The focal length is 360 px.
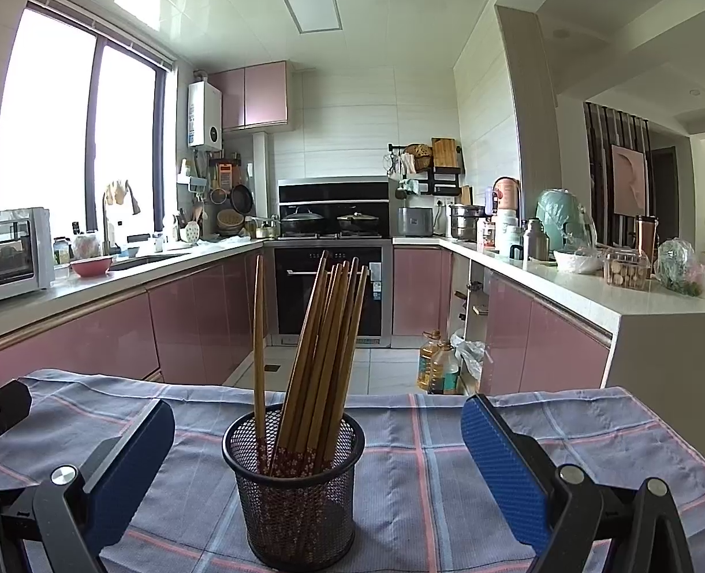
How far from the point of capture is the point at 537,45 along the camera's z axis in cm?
146.6

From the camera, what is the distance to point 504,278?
3.912 feet

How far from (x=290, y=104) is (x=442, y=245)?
162.5 centimetres

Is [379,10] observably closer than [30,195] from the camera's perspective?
No

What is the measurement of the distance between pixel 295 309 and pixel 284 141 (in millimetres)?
1469

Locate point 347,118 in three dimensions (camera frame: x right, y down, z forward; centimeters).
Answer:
(-1.2, -143.5, 279.0)

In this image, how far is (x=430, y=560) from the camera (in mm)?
192

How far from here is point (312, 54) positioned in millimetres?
2376

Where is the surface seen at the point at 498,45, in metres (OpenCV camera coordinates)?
(0.871, -1.375, 1.561)

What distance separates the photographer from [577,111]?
2641 mm

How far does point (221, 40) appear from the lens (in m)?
1.959

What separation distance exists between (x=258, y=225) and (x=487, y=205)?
1.759 metres

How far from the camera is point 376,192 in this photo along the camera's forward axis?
9.086 feet

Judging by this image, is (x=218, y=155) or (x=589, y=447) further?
(x=218, y=155)

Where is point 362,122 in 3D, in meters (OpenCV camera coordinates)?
(0.108, -1.388, 2.791)

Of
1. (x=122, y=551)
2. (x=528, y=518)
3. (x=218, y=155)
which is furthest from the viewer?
(x=218, y=155)

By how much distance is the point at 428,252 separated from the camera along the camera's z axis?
94.20 inches

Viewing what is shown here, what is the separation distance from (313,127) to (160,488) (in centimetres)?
300.4

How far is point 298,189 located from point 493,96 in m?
1.689

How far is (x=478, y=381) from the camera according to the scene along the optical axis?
4.981 ft

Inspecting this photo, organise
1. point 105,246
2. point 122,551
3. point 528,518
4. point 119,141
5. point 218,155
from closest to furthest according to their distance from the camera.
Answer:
point 528,518 → point 122,551 → point 105,246 → point 119,141 → point 218,155

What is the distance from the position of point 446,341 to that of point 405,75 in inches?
89.77

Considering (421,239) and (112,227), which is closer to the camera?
(112,227)
